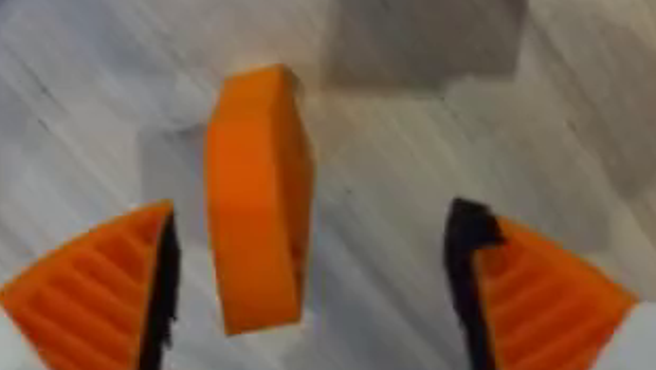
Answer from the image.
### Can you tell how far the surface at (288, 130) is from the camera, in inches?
8.8 inches

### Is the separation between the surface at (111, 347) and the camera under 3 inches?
No

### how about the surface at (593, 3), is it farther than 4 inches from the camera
Yes

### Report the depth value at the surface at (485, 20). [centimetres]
24.0 centimetres

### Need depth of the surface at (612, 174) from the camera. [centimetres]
26.2 centimetres

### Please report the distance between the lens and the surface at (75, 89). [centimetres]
25.2 centimetres

